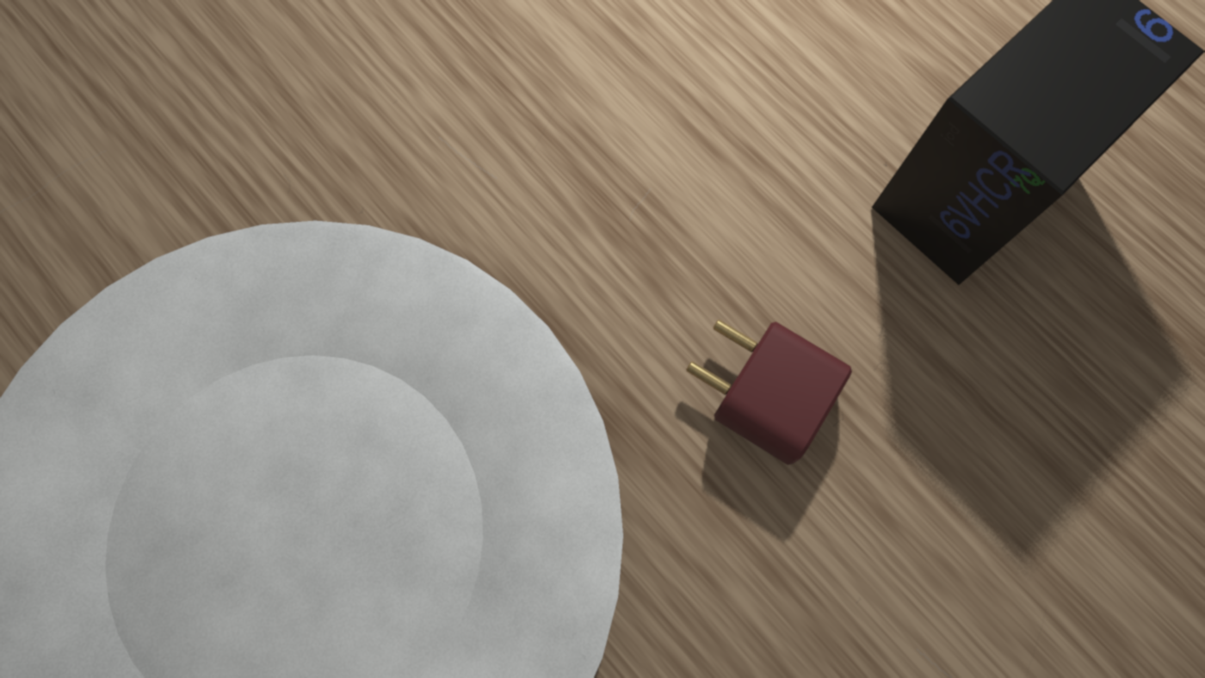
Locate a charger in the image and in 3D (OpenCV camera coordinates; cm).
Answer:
(777, 391), at (6.1, 1.8, 31.3)

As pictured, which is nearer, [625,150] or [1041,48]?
[1041,48]

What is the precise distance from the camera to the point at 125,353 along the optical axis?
32.8cm

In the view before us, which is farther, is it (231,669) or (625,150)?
(625,150)

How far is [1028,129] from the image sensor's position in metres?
0.277

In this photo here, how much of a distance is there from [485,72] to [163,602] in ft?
0.772

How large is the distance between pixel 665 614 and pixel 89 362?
226mm

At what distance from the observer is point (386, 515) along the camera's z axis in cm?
32.0

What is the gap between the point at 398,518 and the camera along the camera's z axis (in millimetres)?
320

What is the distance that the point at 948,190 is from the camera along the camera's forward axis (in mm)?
312

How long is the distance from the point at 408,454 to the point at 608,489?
0.075 metres

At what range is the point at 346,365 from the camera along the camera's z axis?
1.101 feet

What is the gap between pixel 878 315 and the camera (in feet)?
1.137

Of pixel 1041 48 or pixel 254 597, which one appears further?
pixel 254 597

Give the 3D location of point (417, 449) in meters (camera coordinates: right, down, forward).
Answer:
(-0.067, 0.040, 0.327)

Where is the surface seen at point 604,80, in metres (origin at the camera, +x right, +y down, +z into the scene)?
(0.001, -0.107, 0.374)

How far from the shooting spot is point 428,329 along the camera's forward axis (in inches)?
13.10

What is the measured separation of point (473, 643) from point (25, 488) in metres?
0.166
